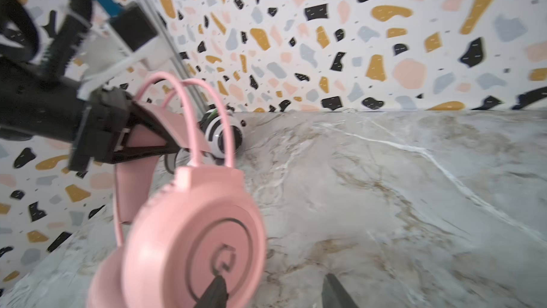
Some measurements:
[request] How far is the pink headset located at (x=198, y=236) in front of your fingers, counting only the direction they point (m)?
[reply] 0.036 m.
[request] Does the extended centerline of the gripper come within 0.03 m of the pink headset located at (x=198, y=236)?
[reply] No.
